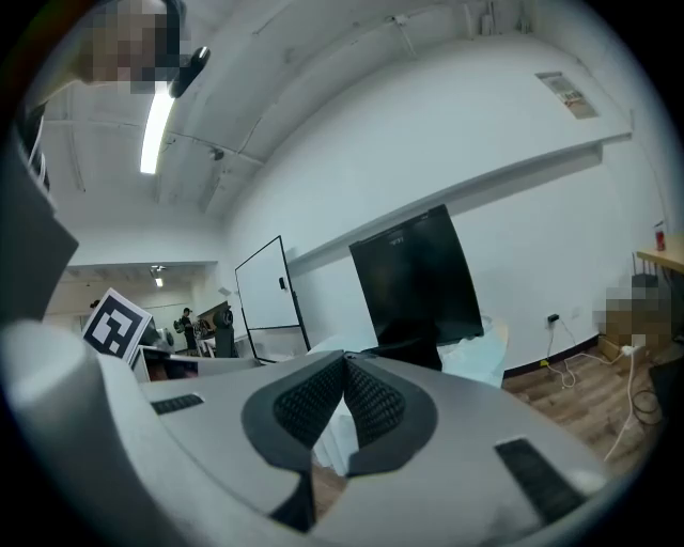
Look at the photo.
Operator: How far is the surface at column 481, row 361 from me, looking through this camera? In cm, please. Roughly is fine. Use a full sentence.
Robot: Along the camera's viewing axis, the surface at column 481, row 361 is 32 cm out.
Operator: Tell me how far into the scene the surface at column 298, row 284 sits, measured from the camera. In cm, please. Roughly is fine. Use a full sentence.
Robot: From the lens, the surface at column 298, row 284 is about 174 cm away.
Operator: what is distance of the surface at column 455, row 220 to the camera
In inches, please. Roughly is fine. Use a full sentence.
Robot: The depth of the surface at column 455, row 220 is 36 in.
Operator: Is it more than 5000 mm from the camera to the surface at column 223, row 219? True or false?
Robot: False.
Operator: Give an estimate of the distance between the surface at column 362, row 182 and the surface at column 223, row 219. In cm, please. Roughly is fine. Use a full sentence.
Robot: A string stretched from the surface at column 362, row 182 to the surface at column 223, row 219 would measure 292 cm.
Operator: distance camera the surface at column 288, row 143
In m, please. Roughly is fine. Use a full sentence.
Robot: The camera sees the surface at column 288, row 143 at a depth of 1.57 m.
